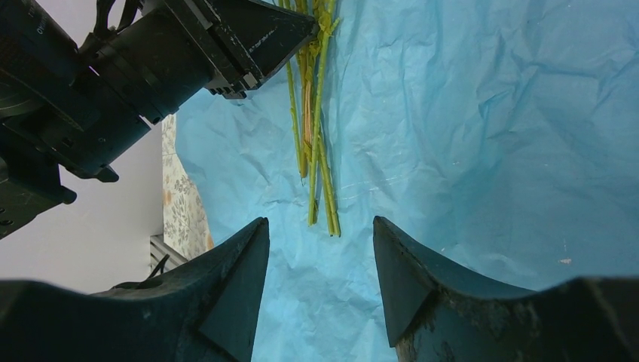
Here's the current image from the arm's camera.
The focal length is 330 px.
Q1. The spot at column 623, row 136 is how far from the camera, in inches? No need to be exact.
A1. About 6 inches.

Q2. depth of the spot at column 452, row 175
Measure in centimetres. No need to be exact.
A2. About 21 centimetres.

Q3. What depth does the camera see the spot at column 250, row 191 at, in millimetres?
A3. About 411 millimetres.

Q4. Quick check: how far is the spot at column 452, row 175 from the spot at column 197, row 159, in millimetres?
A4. About 391 millimetres.

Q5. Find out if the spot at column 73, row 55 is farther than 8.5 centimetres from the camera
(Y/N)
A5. Y.

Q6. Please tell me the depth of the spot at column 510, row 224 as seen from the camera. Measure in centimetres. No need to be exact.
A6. About 17 centimetres.

